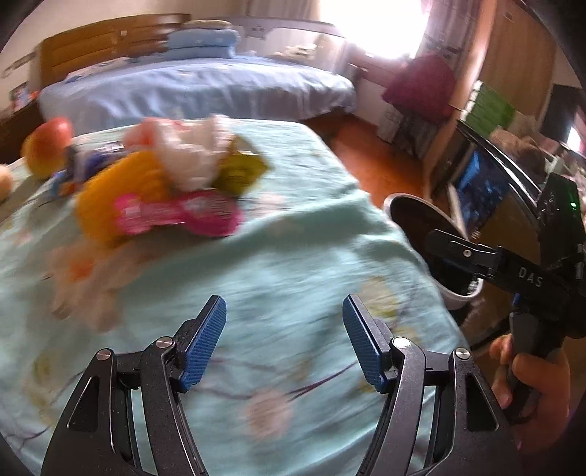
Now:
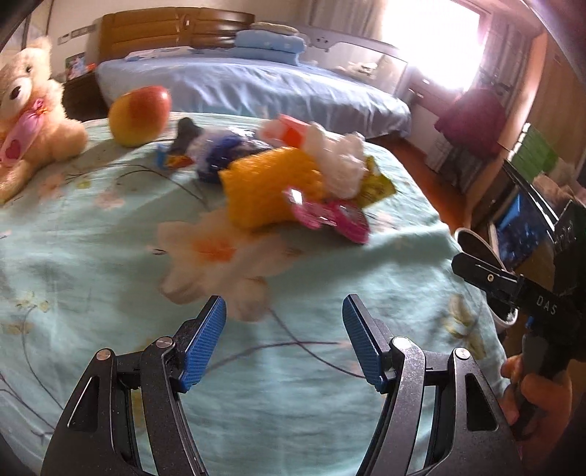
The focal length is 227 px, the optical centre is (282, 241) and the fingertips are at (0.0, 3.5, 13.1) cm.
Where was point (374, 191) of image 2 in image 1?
[242, 173]
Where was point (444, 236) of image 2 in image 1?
[356, 207]
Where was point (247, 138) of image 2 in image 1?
[113, 152]
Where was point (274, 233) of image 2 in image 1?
[129, 242]
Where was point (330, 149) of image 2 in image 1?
[173, 142]
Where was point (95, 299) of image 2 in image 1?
[14, 323]
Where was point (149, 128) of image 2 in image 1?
[54, 159]
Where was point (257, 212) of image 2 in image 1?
[101, 227]
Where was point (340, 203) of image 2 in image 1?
[192, 196]
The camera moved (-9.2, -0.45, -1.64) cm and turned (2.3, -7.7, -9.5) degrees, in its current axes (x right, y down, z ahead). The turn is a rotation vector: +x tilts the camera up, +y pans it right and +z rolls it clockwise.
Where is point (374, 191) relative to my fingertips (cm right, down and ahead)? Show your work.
Match in image 1: (242, 173)
Lens distortion: too large to triangulate
Depth by eye ≈ 21.0 cm
Right of the camera ≈ 9.2 cm
Down from the camera ≈ -4.9 cm
From the fingertips = (right, down, depth) - fingertips = (9.2, -4.9, 21.0) - (0.0, 3.5, 13.1) = (9.2, -8.4, 7.9) cm
Would the fingertips close on that exact spot? no
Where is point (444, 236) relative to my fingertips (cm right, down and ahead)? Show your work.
Match in image 1: (356, 207)
Lens distortion: too large to triangulate
Depth by eye ≈ 23.1 cm
Right of the camera ≈ 20.4 cm
Down from the camera ≈ -0.5 cm
From the fingertips = (right, down, depth) - fingertips = (20.4, -0.5, 23.1) - (0.0, 3.5, 13.1) = (20.4, -4.0, 10.0) cm
Would the fingertips close on that exact spot? no
